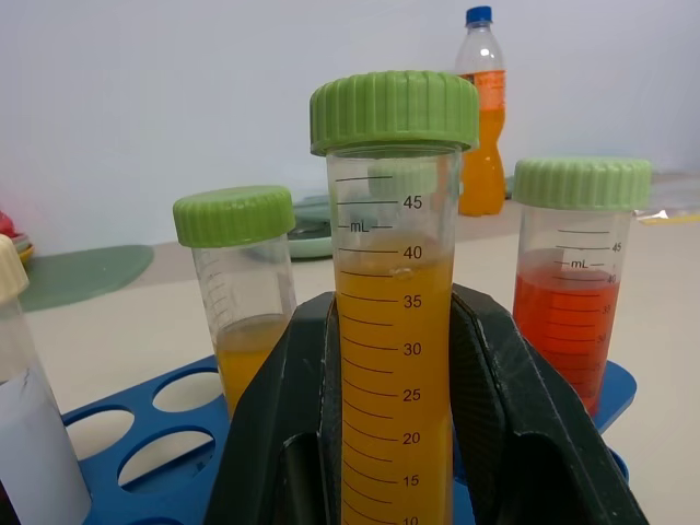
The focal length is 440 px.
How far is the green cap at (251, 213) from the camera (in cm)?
11.9
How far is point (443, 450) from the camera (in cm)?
9.4
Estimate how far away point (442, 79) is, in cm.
7.6
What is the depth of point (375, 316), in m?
0.085
